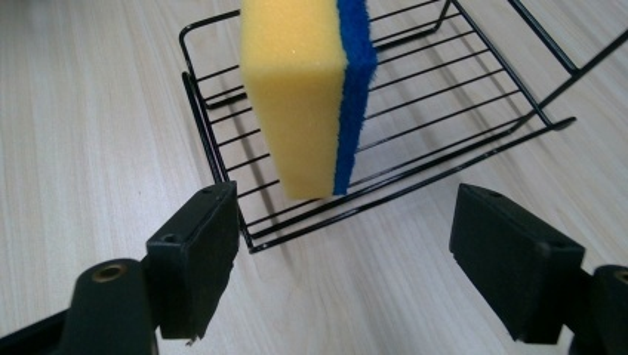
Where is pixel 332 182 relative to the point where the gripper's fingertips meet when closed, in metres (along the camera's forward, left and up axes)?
(0.040, 0.000, 0.004)

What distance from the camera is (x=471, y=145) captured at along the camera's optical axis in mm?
224

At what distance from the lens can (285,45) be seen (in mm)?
79

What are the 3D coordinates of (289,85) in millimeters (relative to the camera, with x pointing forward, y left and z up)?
(81, 6, 23)

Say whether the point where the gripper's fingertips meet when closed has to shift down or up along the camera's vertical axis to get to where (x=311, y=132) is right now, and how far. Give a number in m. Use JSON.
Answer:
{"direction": "up", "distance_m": 0.021}

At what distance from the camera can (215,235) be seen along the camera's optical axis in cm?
8.0

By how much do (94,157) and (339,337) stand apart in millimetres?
210

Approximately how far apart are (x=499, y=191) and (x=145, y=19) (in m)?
0.316

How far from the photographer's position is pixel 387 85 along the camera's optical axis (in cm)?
24.6

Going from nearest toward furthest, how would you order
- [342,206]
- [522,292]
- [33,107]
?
[522,292]
[342,206]
[33,107]

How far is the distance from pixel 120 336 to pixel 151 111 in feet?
0.755

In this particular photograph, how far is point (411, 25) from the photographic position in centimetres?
26.8

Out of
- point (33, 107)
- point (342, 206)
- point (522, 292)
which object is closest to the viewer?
point (522, 292)

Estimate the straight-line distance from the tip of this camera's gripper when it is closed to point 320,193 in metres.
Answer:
0.055

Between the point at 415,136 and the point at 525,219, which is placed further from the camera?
the point at 415,136

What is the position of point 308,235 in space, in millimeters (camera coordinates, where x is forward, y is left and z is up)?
(205, 3, -37)

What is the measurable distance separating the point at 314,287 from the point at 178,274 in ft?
0.457

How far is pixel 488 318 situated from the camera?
0.609 feet

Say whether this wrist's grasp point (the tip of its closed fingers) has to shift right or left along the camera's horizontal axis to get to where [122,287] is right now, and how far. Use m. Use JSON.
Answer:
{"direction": "left", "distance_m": 0.044}

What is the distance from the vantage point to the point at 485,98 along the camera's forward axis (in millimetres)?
241

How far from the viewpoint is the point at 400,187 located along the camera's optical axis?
216 millimetres

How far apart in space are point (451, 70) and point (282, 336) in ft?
0.741

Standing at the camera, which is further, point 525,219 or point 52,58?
point 52,58

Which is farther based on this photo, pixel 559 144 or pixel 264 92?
pixel 559 144

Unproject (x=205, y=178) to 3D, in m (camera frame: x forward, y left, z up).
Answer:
(0.223, 0.075, -0.001)

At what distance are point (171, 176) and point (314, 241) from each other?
0.361 feet

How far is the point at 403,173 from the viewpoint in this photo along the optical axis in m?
0.217
